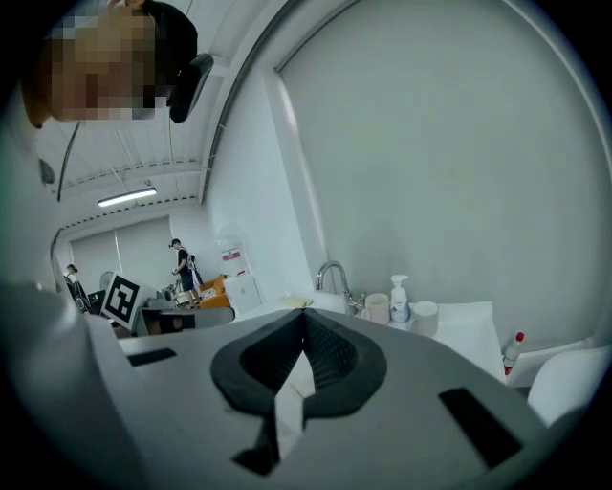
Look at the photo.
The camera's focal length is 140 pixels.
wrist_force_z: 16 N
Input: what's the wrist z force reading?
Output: The wrist z force reads 16 N.
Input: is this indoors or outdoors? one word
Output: Indoors
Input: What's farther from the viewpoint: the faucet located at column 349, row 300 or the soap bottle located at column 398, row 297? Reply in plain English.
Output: Of the faucet located at column 349, row 300 and the soap bottle located at column 398, row 297, the one farther from the camera is the faucet.
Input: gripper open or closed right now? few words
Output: Looks closed, or nearly so
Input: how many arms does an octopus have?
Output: Eight arms
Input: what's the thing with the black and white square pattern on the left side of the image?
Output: It's a fiducial marker, like an ArUco or AprilTag.
